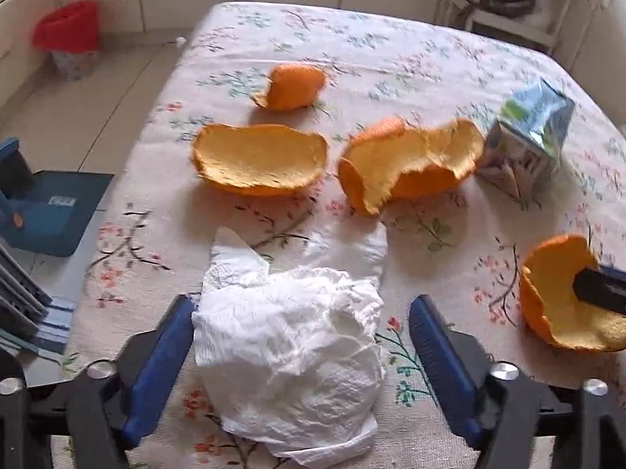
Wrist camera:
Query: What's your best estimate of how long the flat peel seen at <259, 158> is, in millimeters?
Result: That's around 70 mm.
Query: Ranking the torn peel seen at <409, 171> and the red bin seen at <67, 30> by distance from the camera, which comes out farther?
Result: The red bin, it's more distant.
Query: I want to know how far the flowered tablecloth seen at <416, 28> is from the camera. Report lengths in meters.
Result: Close to 0.377 m.
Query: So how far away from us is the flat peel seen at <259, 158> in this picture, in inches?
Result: Approximately 7.0 in.
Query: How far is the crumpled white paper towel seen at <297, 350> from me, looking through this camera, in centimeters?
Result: It's 10.7 cm away.
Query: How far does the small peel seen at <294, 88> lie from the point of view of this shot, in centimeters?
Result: Its depth is about 21.9 cm.
